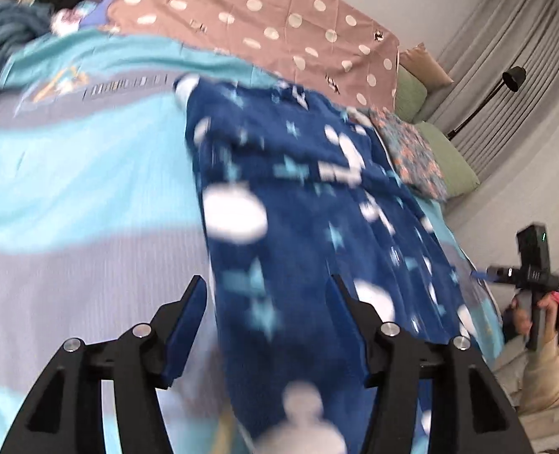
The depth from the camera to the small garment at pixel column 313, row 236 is two hundred fifty-eight millimetres.
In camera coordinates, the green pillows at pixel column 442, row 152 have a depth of one thousand one hundred ninety millimetres.
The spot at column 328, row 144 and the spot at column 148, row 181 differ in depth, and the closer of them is the spot at column 148, row 181.
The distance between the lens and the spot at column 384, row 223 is three hundred thirty millimetres.
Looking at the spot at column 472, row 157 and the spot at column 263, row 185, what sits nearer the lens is the spot at column 263, row 185.
